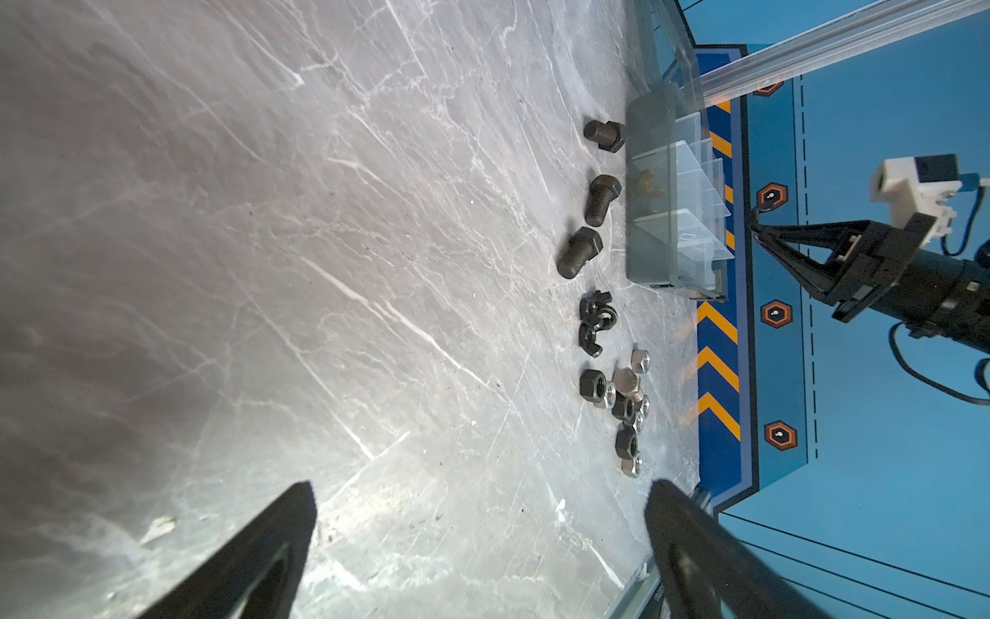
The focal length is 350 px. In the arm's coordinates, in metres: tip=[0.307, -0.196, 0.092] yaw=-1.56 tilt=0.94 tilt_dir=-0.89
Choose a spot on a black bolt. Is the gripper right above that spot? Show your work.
Black bolt: pixel (586, 241)
Where the gripper would land: (342, 440)
Error right in the picture ≈ 0.187 m
Error up in the picture ≈ 0.108 m
Picture right, in the arm's axes = (cos(yaw), sin(yaw)) = (cos(-1.56), sin(-1.56)) = (0.011, -1.000)
Picture up, in the arm's axes = (-sin(yaw), cos(yaw)) = (1.000, 0.011)
Move = error right × picture right + error up × picture up = 0.187 × (0.011, -1.000) + 0.108 × (1.000, 0.011) = (0.110, -0.186) m
Target = tip + move = (0.307, -0.196) + (0.110, -0.186) = (0.417, -0.382) m
Length of the move = √(0.110² + (-0.186)²) = 0.216 m
Lined up (within 0.02 m)? 0.216 ≥ 0.02, so no
